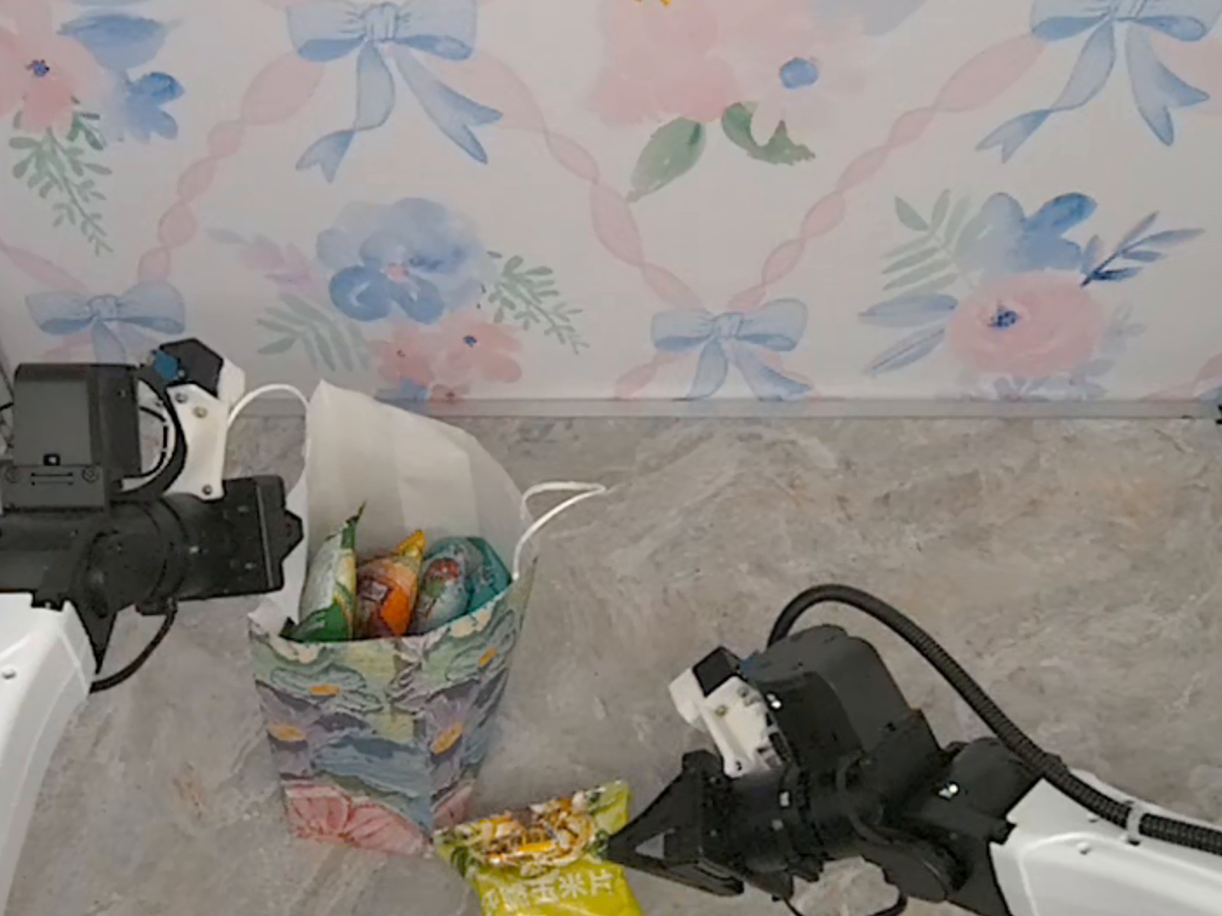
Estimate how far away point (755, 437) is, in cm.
121.7
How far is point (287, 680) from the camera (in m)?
0.782
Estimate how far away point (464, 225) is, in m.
1.120
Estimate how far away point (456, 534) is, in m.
0.945
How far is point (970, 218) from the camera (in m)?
1.115
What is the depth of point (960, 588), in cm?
110.6
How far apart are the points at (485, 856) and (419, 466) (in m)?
0.263
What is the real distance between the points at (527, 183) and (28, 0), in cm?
39.9
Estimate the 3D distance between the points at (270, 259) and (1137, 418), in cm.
82.4
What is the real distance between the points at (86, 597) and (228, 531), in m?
0.163
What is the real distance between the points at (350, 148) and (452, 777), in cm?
52.3
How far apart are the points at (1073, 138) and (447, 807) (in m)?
0.724
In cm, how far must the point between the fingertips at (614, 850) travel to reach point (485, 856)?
8.1
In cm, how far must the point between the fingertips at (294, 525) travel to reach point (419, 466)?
10.1
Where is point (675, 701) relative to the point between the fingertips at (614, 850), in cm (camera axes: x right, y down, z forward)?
3.8, -9.5, -0.6
